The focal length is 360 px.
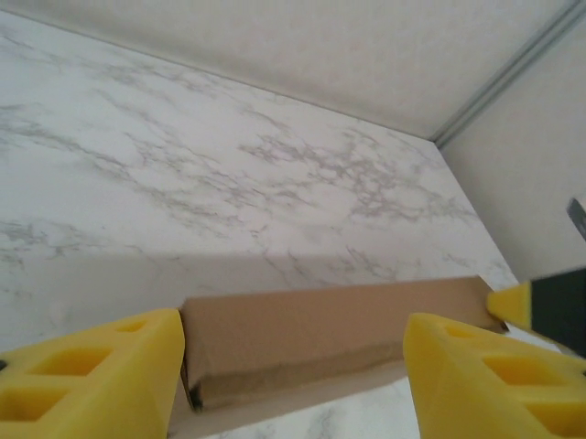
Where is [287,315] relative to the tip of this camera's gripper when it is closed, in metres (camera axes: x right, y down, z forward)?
(-0.004, 0.023, 0.099)

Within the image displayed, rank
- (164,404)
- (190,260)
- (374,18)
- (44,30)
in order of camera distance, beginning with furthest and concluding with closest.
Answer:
(374,18)
(44,30)
(190,260)
(164,404)

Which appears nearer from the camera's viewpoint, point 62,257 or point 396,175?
point 62,257

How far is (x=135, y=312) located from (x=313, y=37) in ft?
1.750

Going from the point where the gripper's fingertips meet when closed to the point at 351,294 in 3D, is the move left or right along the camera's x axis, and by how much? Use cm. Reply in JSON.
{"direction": "right", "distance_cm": 3.7}

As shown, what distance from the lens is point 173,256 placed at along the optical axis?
0.376 m

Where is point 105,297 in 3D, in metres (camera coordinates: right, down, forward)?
(-0.168, 0.072, 0.321)

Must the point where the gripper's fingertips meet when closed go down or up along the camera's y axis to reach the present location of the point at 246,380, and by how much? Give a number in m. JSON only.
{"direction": "down", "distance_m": 0.046}

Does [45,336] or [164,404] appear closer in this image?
[164,404]

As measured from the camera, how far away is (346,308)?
0.721 ft

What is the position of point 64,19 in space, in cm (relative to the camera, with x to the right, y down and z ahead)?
(-32.7, -28.6, 51.0)

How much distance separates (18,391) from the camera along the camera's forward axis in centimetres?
5.8

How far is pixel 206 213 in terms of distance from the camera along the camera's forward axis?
0.430 meters

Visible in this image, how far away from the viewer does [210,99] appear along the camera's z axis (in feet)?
1.848

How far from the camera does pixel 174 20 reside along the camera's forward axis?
1.796ft

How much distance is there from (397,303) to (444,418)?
18.1 centimetres

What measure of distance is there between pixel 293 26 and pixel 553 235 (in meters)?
0.630

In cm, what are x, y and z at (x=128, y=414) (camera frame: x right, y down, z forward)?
(-3.1, 3.7, 6.7)

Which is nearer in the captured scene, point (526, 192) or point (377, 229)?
point (377, 229)

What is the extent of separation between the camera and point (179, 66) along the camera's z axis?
0.574 m

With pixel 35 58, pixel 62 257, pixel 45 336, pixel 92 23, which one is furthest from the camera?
pixel 92 23

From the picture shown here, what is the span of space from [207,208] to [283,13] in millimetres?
361

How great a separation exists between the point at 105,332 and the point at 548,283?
286 millimetres

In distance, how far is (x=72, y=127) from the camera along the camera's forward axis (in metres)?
0.410

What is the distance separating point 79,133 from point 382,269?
0.430 meters

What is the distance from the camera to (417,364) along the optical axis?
0.285 ft

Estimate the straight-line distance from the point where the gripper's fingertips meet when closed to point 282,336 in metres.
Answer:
0.095
